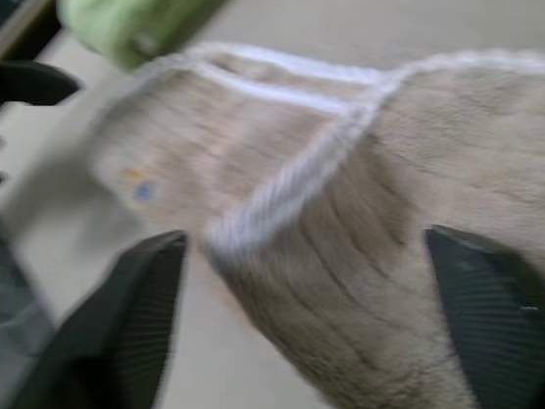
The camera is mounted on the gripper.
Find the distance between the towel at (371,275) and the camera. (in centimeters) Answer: The depth is 11.4 cm.
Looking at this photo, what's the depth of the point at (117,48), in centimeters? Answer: It's 29.6 cm away.
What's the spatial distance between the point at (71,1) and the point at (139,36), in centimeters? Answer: Roughly 8.4 cm in a straight line.
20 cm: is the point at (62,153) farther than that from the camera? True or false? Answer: true
